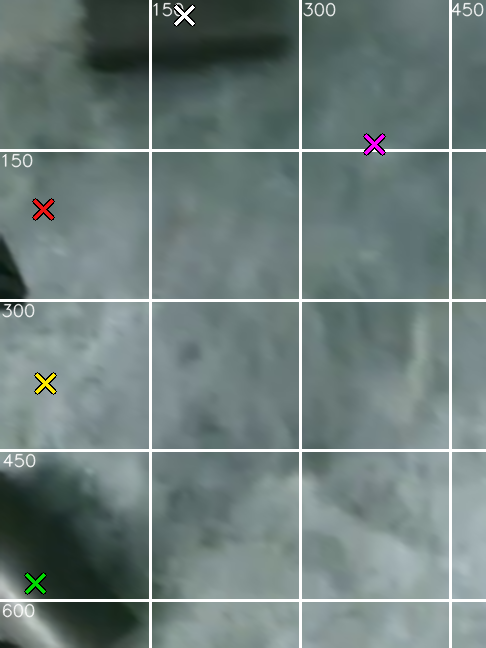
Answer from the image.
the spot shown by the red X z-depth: 16.6 cm.
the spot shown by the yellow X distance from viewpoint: 16.0 cm.
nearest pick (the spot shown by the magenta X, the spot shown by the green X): The spot shown by the green X.
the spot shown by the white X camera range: 15.8 cm.
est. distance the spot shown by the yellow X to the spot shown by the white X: 6.7 cm.
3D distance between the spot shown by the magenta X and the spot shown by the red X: 6.0 cm.
